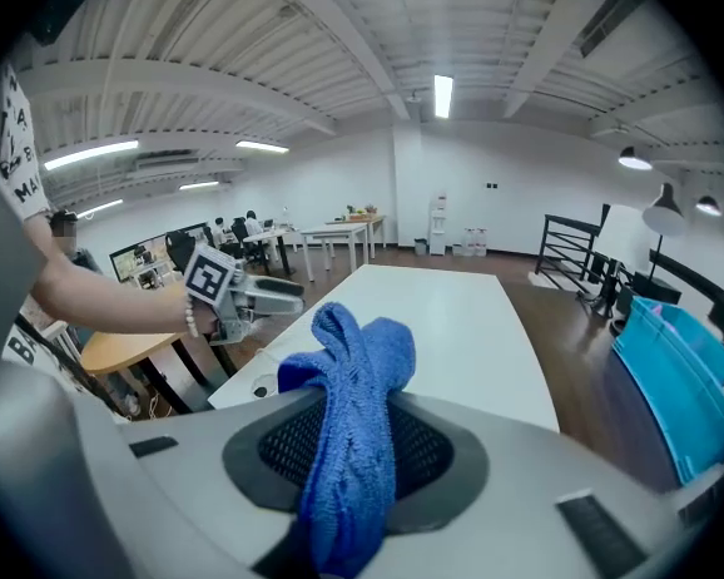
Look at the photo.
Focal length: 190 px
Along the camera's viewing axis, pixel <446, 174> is 3.15 m out.
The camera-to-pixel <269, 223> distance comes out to 4.26 m.
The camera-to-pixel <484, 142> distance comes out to 2.62 m.
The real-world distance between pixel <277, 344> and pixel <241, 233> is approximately 4.28 m.
